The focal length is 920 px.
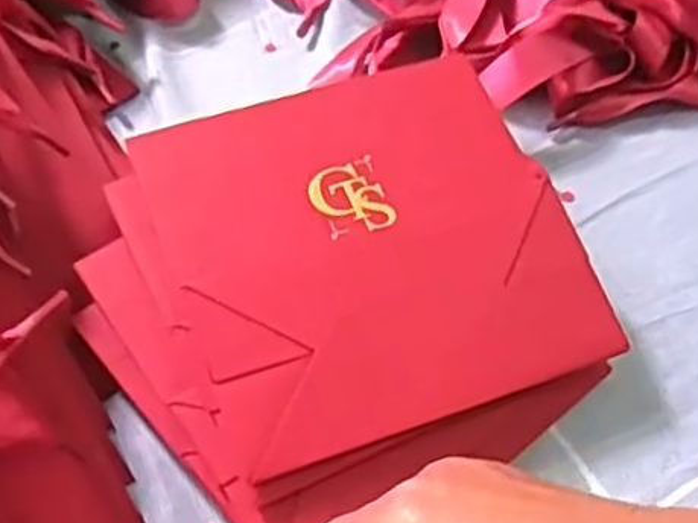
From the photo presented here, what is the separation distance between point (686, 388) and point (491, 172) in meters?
0.108

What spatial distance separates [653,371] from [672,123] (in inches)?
5.23

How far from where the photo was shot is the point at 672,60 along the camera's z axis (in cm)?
42.4

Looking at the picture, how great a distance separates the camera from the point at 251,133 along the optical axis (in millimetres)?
356

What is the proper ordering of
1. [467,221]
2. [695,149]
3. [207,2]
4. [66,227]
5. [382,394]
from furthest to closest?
[207,2]
[695,149]
[66,227]
[467,221]
[382,394]

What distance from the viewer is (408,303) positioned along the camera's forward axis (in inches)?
12.41

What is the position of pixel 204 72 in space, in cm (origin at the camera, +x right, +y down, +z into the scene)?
(-6.9, -9.0, 45.1)

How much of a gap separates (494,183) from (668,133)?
0.390 feet

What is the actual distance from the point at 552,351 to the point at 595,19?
0.180m

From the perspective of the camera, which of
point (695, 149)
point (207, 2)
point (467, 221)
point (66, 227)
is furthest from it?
point (207, 2)

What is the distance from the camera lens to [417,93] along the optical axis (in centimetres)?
36.8

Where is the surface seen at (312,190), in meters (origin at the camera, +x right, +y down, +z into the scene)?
(-0.013, -0.026, 0.339)

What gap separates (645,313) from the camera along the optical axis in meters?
0.358

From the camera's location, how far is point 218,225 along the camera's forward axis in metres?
0.323

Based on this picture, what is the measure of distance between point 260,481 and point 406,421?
0.168 ft

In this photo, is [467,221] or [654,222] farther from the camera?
[654,222]

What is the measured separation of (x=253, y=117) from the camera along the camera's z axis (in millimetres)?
365

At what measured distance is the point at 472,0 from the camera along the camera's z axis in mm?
433

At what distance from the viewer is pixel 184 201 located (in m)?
0.326

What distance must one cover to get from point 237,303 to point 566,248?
118 mm

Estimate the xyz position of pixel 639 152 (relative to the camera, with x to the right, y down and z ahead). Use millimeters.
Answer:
(127, -47, 405)

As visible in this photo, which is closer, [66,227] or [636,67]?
[66,227]

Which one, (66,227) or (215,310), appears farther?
(66,227)
